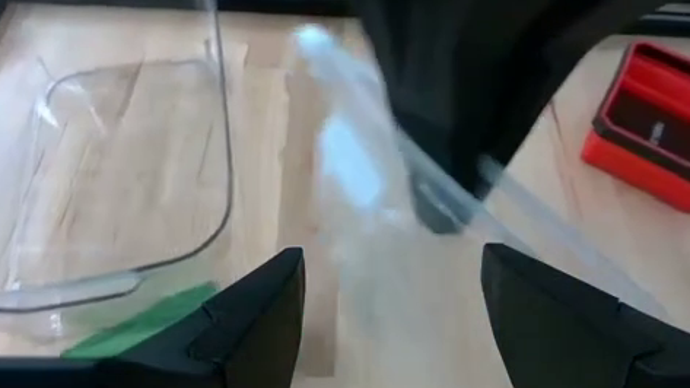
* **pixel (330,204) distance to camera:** 35 centimetres
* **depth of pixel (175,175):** 36 centimetres
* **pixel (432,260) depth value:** 33 centimetres
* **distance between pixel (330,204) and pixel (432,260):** 8 centimetres
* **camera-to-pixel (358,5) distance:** 12 centimetres
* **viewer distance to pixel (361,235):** 34 centimetres
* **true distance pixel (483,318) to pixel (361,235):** 10 centimetres
